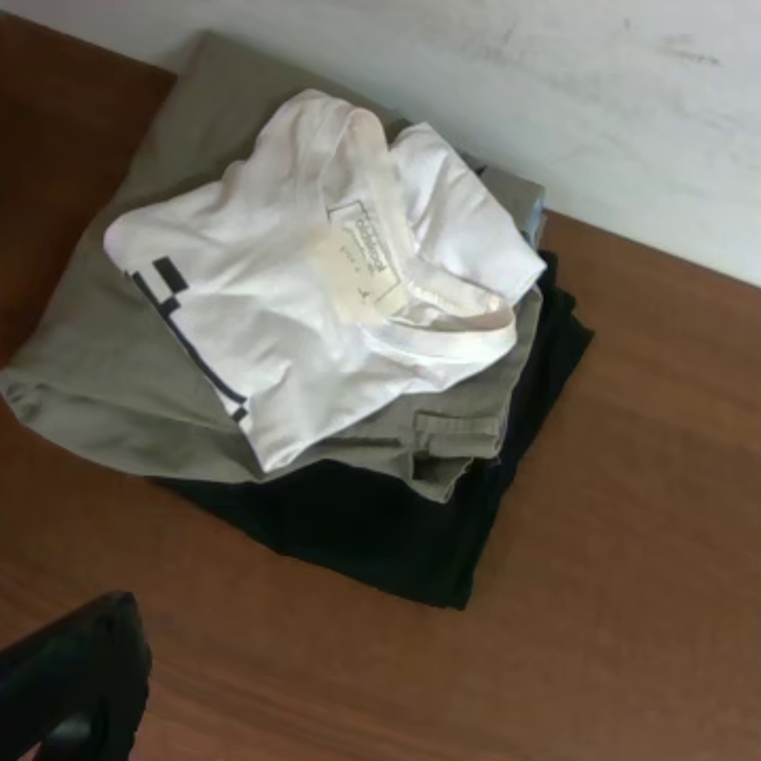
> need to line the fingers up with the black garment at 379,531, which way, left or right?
left
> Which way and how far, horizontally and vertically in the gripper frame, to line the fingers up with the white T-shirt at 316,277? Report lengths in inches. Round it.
4 in to the left and 2 in down
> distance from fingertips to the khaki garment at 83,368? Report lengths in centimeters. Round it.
about 36 cm
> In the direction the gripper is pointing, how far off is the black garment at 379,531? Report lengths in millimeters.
about 252 mm
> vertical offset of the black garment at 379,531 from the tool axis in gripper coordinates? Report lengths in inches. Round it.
7 in down
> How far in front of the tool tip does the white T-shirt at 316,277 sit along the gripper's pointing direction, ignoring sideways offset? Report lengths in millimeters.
about 319 mm
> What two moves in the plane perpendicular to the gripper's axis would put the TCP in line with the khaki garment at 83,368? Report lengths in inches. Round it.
9 in to the left and 3 in down
